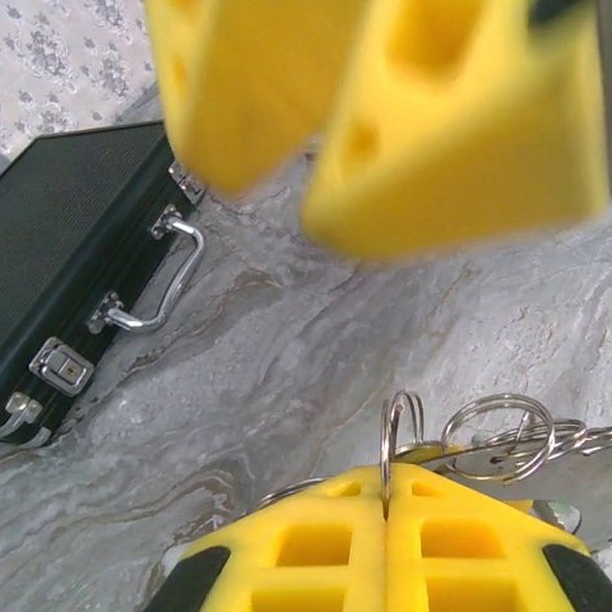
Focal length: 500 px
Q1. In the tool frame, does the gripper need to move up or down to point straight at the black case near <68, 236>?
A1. down

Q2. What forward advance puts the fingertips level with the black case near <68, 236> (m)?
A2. 0.29

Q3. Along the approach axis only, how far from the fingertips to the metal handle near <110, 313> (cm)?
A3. 26

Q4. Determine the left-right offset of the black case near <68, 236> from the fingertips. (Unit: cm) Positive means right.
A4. -24

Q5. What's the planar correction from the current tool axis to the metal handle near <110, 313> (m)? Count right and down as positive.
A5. [-0.20, 0.09]

